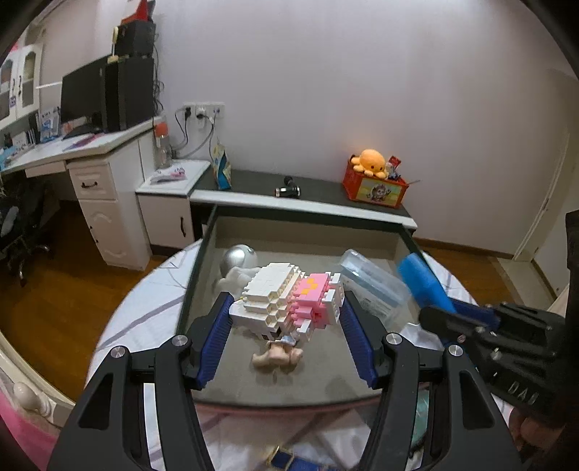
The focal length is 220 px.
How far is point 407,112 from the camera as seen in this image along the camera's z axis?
1011 mm

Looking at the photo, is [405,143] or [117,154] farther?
[405,143]

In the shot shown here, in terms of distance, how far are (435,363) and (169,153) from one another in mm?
1363

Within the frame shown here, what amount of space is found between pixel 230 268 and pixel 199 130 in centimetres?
115.8

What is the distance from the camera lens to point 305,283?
0.347 ft

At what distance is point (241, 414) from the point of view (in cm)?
14.7

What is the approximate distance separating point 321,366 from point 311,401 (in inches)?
1.51

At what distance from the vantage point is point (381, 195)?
1128 mm

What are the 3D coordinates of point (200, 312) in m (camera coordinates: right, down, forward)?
(-0.086, 0.076, 0.209)

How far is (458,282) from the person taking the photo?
30.9cm

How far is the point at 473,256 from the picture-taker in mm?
1659

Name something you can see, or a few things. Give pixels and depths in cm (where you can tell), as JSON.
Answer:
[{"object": "dark shelf", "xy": [318, 192], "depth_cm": 116.1}, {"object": "orange plush octopus", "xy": [368, 162], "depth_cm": 103.3}, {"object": "monitor", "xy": [84, 92]}, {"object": "white desk", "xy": [91, 145]}, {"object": "red box", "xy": [375, 188], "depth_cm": 110.3}]

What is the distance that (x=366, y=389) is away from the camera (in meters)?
0.173

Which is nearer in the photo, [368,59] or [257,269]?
[257,269]

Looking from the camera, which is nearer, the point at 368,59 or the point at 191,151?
the point at 368,59

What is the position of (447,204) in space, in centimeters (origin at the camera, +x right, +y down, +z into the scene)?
(126.9, -26.3, 138.7)

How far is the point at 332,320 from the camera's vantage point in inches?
3.78

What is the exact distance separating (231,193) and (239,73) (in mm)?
652
